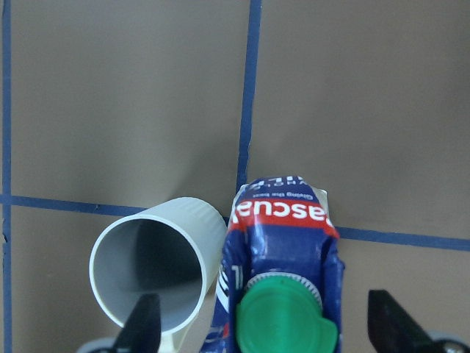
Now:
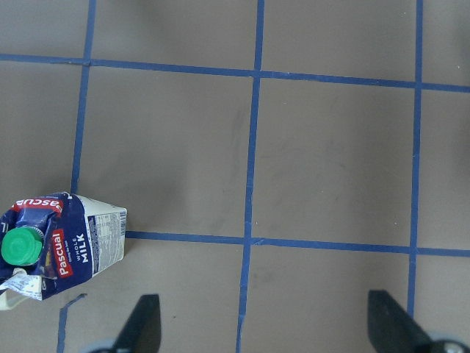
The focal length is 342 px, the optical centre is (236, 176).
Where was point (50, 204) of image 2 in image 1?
[310, 214]
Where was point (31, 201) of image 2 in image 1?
[269, 208]
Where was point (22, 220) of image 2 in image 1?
[265, 256]
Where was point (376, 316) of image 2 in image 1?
on the gripper
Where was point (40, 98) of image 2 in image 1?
[187, 13]
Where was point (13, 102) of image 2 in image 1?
[148, 23]
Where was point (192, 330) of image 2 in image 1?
out of view
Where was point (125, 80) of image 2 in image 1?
out of view
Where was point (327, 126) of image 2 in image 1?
out of view
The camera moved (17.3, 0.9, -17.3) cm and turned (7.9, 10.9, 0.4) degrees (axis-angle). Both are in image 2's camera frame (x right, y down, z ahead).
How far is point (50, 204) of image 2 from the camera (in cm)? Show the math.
Same point in image 1: (310, 214)
Lens distortion: small
Corrected for the turn = (310, 214) rotated by (-7.9, -10.9, -0.4) degrees = (245, 261)
Disparity in x = 245 − 50 = 195 px
Pixels from centre = 245 − 236 = 9 px
Depth = (focal length × move right − pixels from centre × move ahead) ÷ disparity = (342 × 17.3 − 9 × (-17.3)) ÷ 195 = (5916.6 − (-155.7)) ÷ 195 = 6072.3 ÷ 195 = 31.1 cm
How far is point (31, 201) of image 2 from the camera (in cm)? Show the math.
Same point in image 1: (269, 208)
Lens distortion: small
Corrected for the turn = (269, 208) rotated by (-7.9, -10.9, -0.4) degrees = (204, 257)
Disparity in x = 204 − 31 = 173 px
Pixels from centre = 204 − 236 = -32 px
Depth = (focal length × move right − pixels from centre × move ahead) ÷ disparity = (342 × 17.3 − (-32) × (-17.3)) ÷ 173 = (5916.6 − 553.6) ÷ 173 = 5363 ÷ 173 = 31.0 cm
